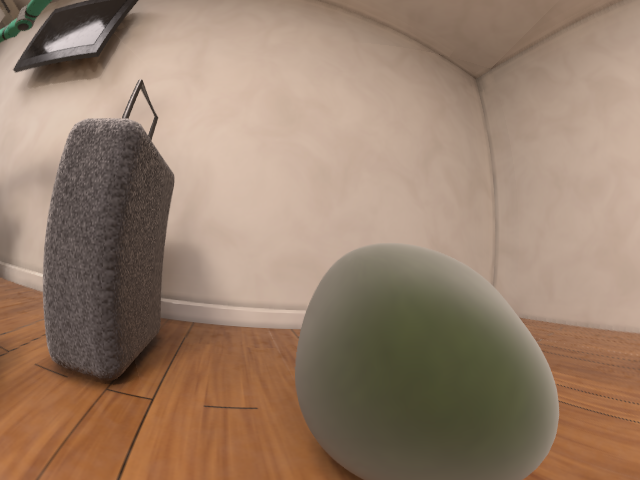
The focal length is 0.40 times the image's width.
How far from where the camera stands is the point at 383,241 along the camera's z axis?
1.621 metres

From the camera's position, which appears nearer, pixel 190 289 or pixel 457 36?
pixel 190 289

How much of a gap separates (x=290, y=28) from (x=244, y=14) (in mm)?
400

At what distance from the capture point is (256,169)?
137.3cm

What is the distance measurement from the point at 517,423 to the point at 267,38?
85.08 inches

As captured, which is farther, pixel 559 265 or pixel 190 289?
pixel 559 265

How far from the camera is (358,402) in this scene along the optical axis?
0.211 meters

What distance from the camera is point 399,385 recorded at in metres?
0.186

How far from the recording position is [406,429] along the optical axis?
17.1 cm

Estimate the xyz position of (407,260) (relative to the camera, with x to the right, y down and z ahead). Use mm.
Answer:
(105, 25, 290)

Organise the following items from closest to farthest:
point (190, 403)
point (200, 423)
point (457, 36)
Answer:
point (200, 423), point (190, 403), point (457, 36)

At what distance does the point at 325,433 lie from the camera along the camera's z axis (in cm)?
24.9

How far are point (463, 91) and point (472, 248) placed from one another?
5.607ft

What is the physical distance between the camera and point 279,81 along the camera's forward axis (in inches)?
56.74

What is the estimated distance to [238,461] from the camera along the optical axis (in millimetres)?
309

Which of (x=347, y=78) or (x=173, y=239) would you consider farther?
(x=347, y=78)

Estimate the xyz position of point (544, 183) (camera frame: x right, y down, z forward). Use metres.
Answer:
(1.961, -0.494, 1.558)

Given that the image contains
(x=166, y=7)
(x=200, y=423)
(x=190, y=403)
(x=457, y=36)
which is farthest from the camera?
(x=457, y=36)

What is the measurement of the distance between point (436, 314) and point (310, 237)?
126.9 cm

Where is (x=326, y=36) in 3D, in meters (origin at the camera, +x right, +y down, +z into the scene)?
(0.053, -1.646, 1.587)

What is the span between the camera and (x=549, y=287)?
4.764 ft

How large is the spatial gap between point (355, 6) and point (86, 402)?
2.977 m

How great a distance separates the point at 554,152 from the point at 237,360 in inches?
105.76
